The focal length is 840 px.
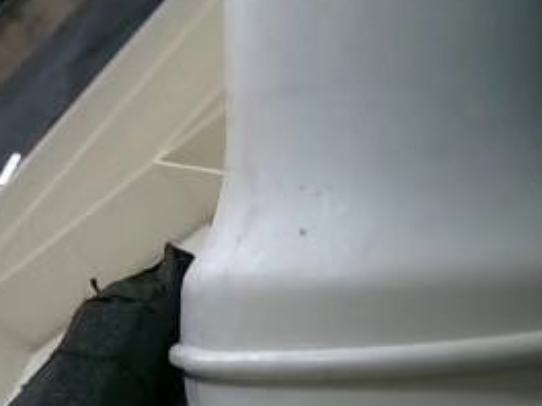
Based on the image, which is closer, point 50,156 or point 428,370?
point 428,370

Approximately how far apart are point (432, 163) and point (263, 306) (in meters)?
0.02

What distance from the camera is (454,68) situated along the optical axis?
0.07 m

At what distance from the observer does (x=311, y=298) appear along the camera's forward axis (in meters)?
0.07

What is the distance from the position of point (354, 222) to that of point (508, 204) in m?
0.01

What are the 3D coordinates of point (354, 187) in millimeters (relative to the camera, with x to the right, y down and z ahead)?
(7, -1, 70)

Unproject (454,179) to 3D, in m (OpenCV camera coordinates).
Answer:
(0.015, -0.002, 0.069)

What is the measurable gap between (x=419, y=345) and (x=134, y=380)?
0.03 m

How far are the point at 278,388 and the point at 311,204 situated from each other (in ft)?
0.05

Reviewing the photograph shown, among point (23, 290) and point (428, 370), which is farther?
point (23, 290)

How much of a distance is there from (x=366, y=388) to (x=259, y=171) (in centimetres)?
2.2

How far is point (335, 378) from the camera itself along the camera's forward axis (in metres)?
0.06

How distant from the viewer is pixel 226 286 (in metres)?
0.07

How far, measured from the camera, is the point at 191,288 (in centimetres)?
7.7

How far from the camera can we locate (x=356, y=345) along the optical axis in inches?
2.59

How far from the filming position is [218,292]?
0.07 meters

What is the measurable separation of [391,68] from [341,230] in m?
0.01

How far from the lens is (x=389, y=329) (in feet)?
0.21

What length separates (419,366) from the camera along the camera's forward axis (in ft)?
0.20

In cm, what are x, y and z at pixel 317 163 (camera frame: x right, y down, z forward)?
(0.4, -0.3, 7.2)
